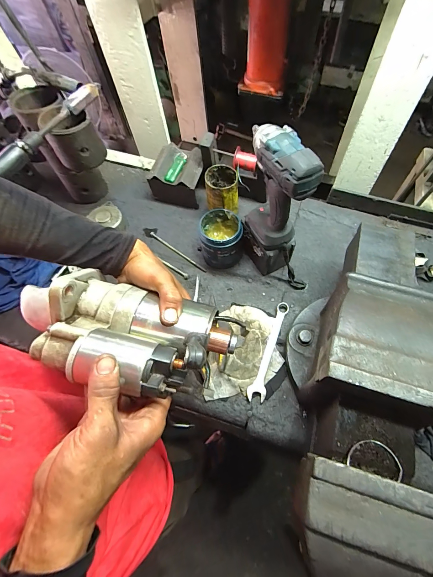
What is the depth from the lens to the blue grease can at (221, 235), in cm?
59.6
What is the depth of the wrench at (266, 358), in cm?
53.1
